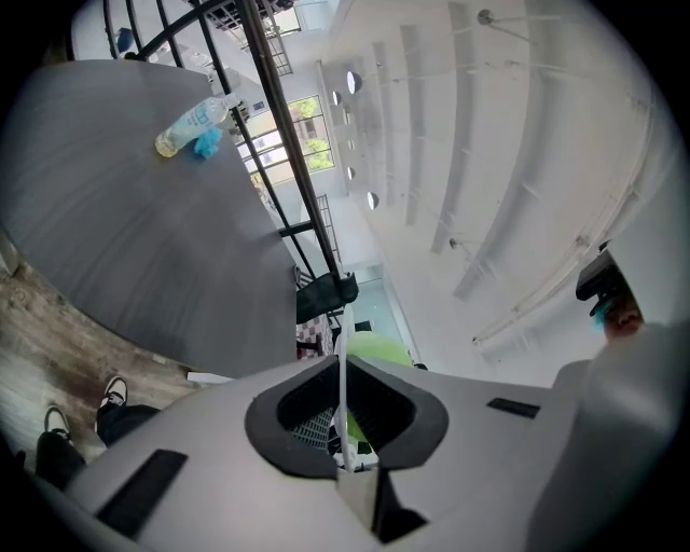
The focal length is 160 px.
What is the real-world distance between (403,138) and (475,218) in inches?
95.54

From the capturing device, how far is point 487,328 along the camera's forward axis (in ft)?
6.91

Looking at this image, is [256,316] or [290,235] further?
[290,235]

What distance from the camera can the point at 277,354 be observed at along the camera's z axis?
0.51m

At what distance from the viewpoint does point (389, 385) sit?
2.66 inches

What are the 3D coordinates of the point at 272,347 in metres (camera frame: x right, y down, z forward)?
(-0.234, 0.242, 0.492)

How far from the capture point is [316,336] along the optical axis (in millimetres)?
1180

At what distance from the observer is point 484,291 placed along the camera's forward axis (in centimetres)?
216.9

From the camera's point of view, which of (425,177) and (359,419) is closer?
(359,419)

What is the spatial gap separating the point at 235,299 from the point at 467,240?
3.21 metres

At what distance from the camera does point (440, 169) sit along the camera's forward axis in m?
2.44

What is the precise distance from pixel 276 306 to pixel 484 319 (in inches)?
124.67

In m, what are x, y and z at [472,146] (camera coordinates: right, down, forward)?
(1.884, -1.876, 1.606)

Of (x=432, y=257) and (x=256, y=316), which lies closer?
(x=256, y=316)

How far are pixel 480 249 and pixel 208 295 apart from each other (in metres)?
3.08

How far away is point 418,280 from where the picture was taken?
12.146 feet

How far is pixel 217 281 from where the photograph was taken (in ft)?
1.04
